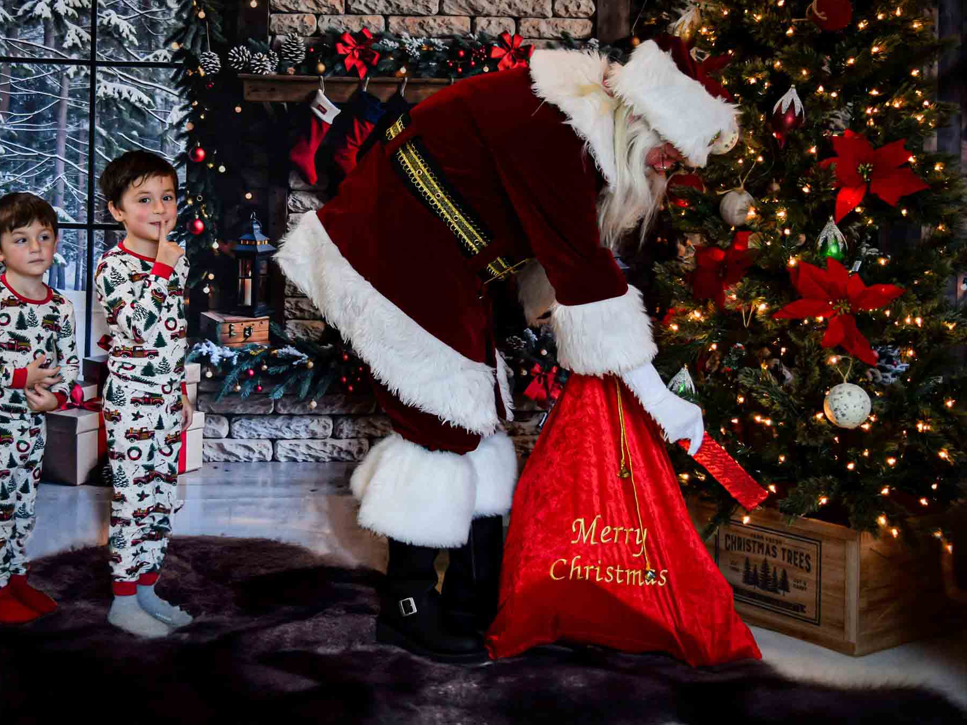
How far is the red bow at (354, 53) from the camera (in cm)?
399.2
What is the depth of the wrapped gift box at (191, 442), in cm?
393.6
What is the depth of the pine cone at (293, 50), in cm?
398.4
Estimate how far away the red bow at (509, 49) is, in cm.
406.2
